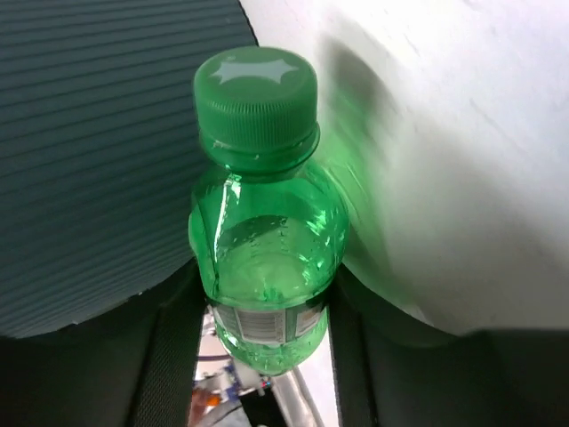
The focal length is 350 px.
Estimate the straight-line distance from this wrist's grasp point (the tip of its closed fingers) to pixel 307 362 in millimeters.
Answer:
217

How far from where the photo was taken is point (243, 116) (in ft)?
0.259

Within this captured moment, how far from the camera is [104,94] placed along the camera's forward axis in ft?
0.442

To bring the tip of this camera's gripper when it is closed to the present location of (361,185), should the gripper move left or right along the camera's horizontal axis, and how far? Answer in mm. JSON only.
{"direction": "right", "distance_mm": 30}

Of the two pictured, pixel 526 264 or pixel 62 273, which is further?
pixel 62 273

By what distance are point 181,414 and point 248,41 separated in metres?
0.152

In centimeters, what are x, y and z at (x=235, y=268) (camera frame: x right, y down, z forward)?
(-1.5, 1.5, 10.7)

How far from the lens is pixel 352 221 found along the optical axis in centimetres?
12.5

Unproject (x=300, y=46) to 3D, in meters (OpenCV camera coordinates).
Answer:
(0.005, -0.057, 0.114)

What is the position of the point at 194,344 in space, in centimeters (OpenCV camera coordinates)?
(-3.4, 4.7, 12.9)

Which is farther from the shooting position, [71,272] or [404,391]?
[71,272]

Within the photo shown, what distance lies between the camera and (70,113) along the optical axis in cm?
13.1

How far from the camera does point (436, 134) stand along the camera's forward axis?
0.072 m

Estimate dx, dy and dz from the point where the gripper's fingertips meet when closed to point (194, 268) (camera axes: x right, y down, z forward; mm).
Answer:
(-27, 1, -22)

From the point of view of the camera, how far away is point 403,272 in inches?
4.13

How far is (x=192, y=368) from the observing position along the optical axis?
127 mm

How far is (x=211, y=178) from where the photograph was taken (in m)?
0.107

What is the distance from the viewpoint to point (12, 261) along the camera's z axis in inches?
5.34

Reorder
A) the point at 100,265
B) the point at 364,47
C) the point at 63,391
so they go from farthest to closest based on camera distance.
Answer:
the point at 100,265 > the point at 364,47 > the point at 63,391

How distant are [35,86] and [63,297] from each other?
0.089m

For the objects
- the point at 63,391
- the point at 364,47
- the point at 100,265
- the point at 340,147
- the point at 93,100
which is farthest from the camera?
the point at 100,265

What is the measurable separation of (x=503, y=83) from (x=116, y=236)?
0.483 ft

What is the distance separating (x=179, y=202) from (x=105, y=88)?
0.054 m

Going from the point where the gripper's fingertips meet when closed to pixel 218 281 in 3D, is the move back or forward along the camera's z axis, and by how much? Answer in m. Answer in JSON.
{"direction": "back", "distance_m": 0.039}

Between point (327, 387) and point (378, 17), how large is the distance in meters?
0.279

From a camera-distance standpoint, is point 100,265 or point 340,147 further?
point 100,265

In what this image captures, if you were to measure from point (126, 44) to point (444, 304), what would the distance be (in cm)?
15.0
